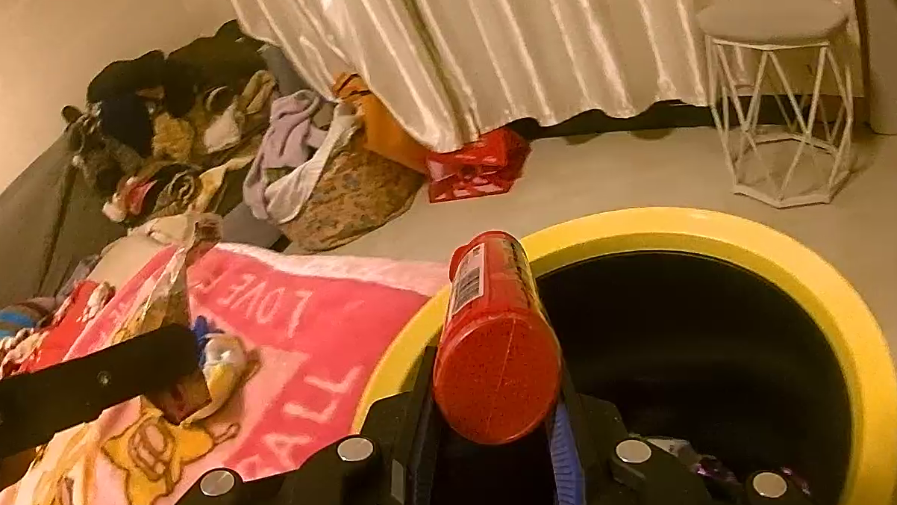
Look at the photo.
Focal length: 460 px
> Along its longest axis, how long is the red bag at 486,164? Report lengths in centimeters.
34.9 cm
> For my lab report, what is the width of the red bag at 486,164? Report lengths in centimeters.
18.8 cm
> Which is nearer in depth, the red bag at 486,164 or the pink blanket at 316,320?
the pink blanket
